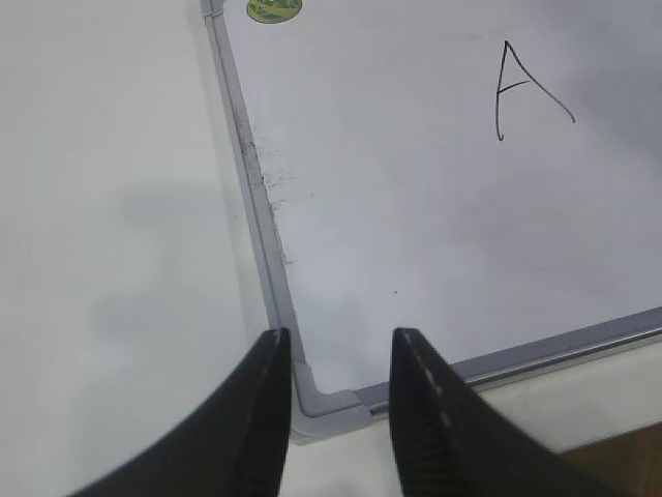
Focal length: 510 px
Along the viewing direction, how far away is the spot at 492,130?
39.9 cm

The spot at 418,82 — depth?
43.2 cm

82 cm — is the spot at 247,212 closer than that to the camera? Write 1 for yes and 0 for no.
1

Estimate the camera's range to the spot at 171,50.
47.4 cm

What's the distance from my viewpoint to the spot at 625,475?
27.7 cm

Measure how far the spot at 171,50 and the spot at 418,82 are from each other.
23.0 cm

